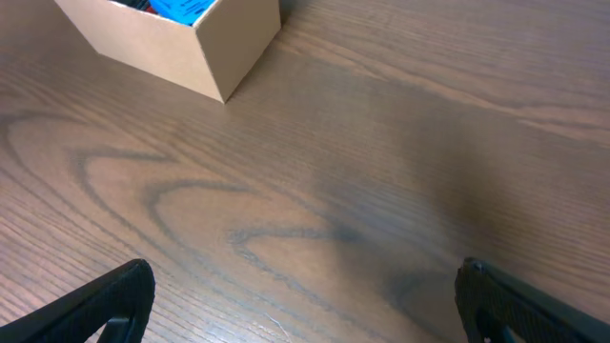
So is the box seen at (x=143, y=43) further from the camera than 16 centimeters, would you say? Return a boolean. True
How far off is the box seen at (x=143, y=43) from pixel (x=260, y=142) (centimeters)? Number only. 15.4
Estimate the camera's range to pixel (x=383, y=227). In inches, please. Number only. 10.8
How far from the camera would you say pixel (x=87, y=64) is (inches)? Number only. 14.7
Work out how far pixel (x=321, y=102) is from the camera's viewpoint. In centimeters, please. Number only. 33.8
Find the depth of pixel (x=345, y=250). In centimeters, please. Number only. 26.7
